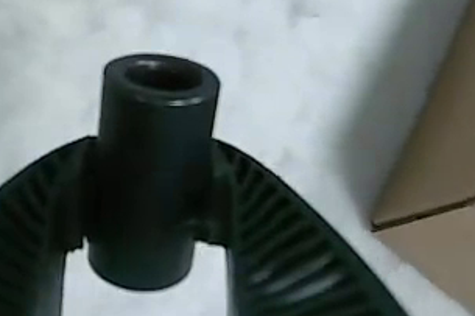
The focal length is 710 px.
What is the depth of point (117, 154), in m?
0.12
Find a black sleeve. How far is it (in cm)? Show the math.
Location: (148, 217)
Edges: (87, 170), (212, 175)
Size in pixels = sqrt((212 - 87)^2 + (175 - 170)^2) = 125 px
True size ≈ 2.1 cm
Distance from the camera = focal length * true size / size in pixels = 710 * 2.1 / 125 = 11.9 cm
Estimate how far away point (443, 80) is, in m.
0.25
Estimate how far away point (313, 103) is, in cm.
23.8
